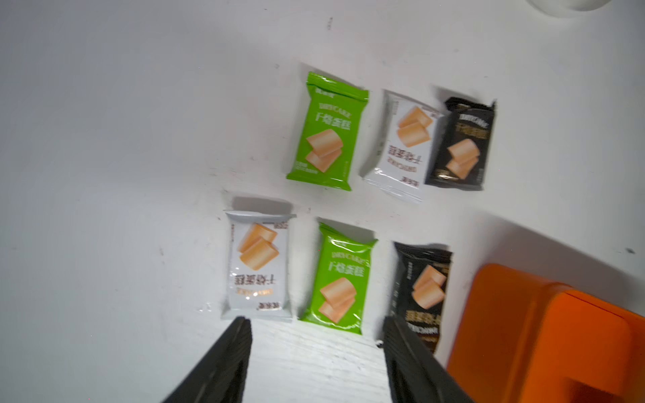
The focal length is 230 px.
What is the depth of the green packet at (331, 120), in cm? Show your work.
Physical size ≈ 8.1 cm
Edge pixels: (318, 184), (339, 82)
Size in pixels = sqrt((339 - 318)^2 + (184 - 82)^2) = 104 px
Distance from the camera = focal length * physical size / size in pixels = 230 * 8.1 / 104 = 17.9 cm
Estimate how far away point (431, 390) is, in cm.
6.0
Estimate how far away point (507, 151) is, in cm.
21.9
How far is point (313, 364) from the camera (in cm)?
19.0
